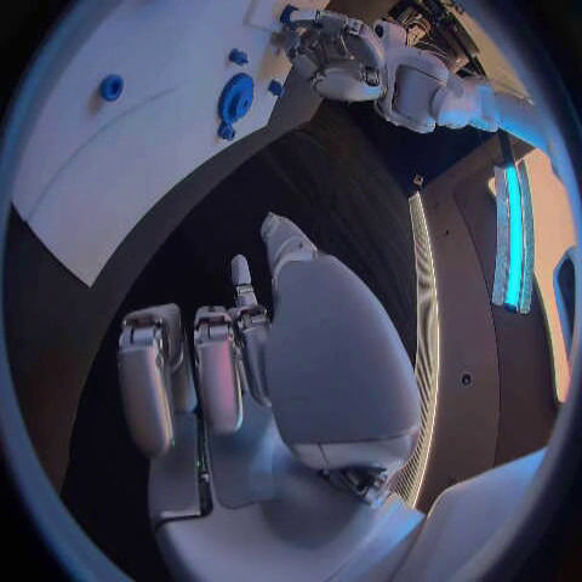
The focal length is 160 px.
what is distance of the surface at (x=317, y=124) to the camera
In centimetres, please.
129.2
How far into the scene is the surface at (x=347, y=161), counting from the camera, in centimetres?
133.5
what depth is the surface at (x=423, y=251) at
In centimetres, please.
152.9
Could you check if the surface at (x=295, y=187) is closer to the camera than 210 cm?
yes
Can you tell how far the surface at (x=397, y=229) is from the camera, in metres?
1.492
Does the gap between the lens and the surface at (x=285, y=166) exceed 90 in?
no
